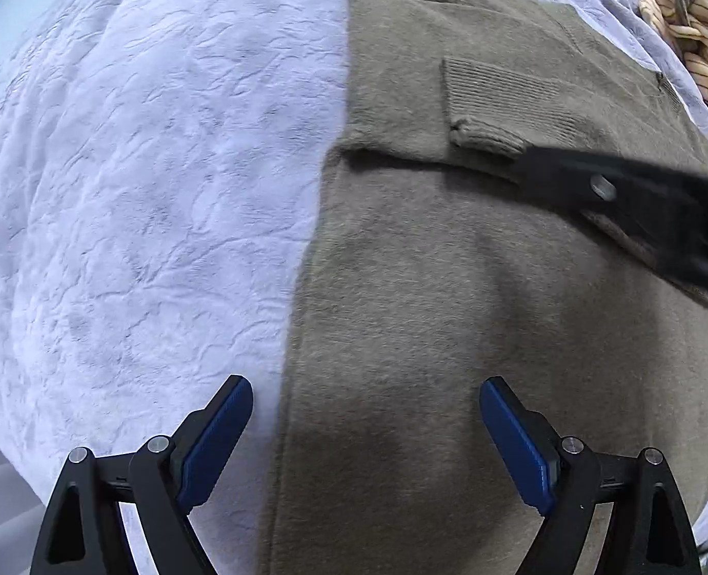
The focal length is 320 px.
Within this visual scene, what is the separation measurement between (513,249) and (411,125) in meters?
0.068

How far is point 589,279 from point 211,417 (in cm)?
16.0

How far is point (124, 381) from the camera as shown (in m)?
0.107

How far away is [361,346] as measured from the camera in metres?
0.111

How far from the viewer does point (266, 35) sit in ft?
0.414

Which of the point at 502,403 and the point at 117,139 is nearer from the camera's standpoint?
the point at 502,403

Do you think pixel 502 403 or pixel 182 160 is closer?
pixel 502 403

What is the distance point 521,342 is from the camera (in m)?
0.113

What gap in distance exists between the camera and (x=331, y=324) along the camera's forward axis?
11.3 cm

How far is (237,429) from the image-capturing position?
0.093m

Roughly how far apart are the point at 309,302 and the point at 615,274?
14.6 centimetres

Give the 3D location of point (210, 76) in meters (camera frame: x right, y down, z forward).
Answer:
(-0.074, -0.108, 0.123)

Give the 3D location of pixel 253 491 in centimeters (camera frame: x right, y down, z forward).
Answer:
(-4.2, 8.4, 10.5)

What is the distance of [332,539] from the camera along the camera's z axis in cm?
10.1

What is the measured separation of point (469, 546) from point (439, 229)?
0.476ft

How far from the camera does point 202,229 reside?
0.114 meters

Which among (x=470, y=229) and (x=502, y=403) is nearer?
(x=502, y=403)

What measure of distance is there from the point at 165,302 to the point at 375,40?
6.37 inches

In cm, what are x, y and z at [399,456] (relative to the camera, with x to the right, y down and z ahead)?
(1.7, 6.4, 10.6)

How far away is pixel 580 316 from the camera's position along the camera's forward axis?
11.4cm

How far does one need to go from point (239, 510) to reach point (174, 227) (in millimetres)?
123
